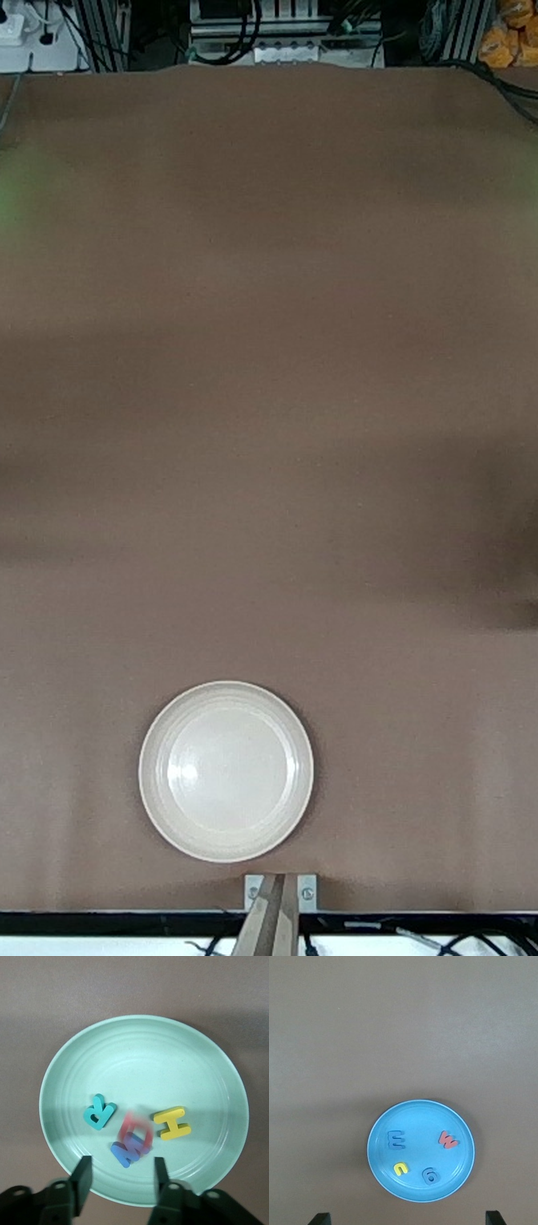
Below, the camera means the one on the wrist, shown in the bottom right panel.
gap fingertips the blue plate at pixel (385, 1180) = 34.9 cm
